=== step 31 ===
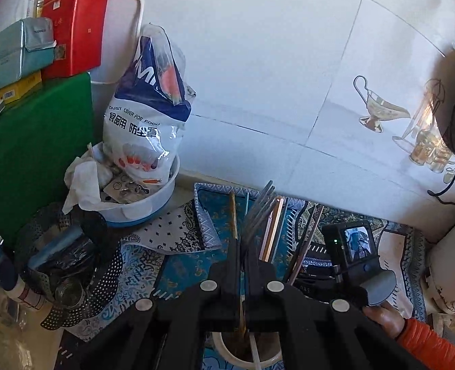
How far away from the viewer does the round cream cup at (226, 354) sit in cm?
About 16.4 cm
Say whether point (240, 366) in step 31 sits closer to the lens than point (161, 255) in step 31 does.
Yes
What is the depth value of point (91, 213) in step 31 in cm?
About 27.0 cm
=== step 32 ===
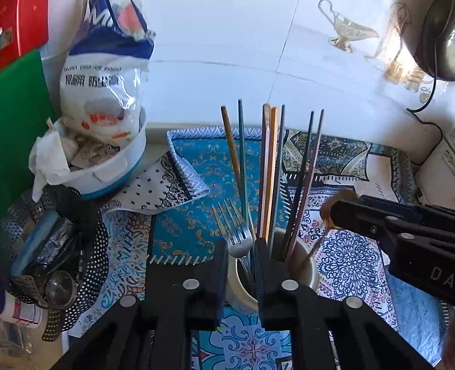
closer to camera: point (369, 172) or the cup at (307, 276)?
The cup at (307, 276)
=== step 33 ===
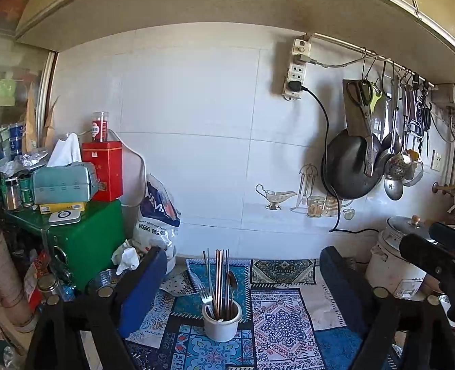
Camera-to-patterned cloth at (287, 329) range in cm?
About 45.2 cm
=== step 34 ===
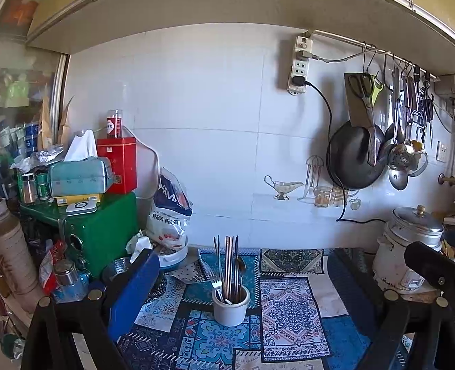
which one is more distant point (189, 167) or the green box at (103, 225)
Point (189, 167)
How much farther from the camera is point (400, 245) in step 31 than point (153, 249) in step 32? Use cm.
12.7 cm
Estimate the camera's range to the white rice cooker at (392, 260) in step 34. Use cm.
About 50.0 cm
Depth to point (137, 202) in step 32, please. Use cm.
About 28.5 cm
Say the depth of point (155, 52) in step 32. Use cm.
About 27.3 cm
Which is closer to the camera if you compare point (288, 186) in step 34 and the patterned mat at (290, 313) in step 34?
The patterned mat at (290, 313) in step 34
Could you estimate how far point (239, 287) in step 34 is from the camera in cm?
About 48.6 cm
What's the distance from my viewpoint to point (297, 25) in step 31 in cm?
About 22.6 cm
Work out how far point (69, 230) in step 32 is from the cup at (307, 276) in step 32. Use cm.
About 28.6 cm
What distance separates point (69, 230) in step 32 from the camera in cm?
About 20.5 cm
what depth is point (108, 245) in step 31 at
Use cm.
About 26.3 cm
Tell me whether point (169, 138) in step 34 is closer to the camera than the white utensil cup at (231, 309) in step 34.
No
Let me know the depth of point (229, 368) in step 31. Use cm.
About 20.9 cm
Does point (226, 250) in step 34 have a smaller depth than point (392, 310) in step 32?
No
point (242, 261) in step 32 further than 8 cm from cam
Yes
